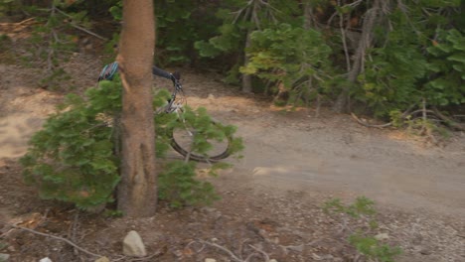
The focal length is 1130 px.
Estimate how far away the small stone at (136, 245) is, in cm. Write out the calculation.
Edges: (134, 230), (134, 256)
Real size ≈ 24.0 cm
Size in pixels = 256 - 230 = 26 px
Distance = focal length × real size / size in pixels = 1130 × 24.0 / 26 = 1043.1 cm
